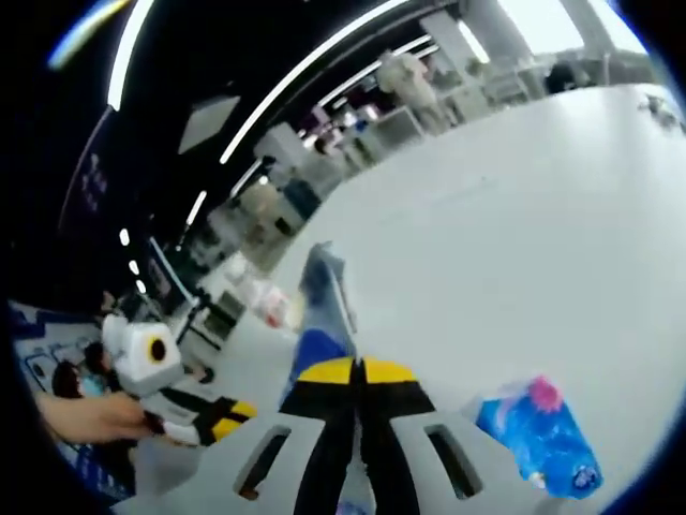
Need depth of the spot at <297, 102> from the camera.
[A] 2.8 m
[B] 4.2 m
Answer:
B
Is the spot at <489, 378> farther from the camera than the spot at <304, 90>, or is it the other way around?
[A] the spot at <489, 378>
[B] the spot at <304, 90>
Answer:
B
What is the depth value of the spot at <223, 89>?
[A] 3.6 m
[B] 2.1 m
Answer:
B
Give the depth of the spot at <372, 308> relative to the camera.
[A] 0.3 m
[B] 0.7 m
Answer:
A
What's the z-distance of the spot at <250, 162> from the camera?
[A] 7.3 m
[B] 4.5 m
[C] 11.6 m
Answer:
B
